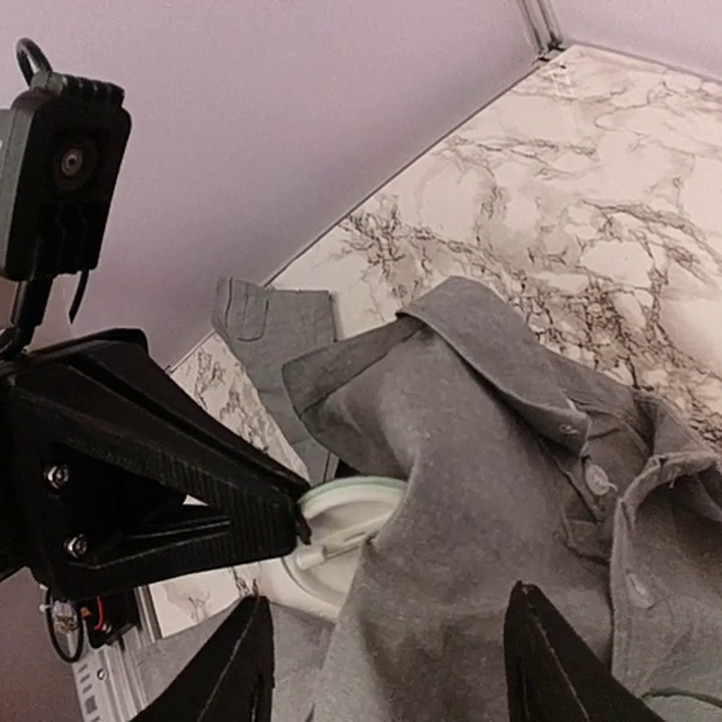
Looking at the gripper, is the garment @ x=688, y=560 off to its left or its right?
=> Right.
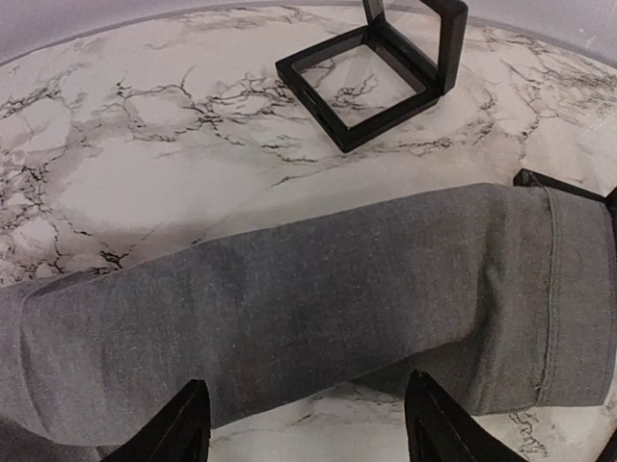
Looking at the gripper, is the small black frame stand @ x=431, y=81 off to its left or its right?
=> Right.
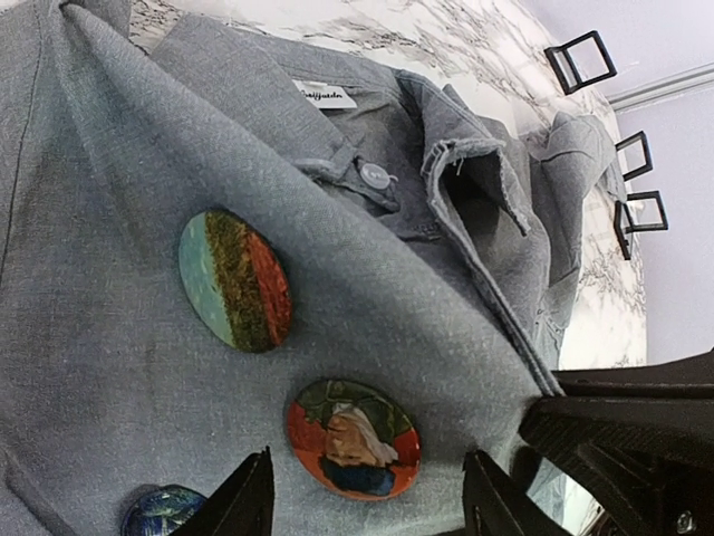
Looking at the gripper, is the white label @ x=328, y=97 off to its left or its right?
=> Left.
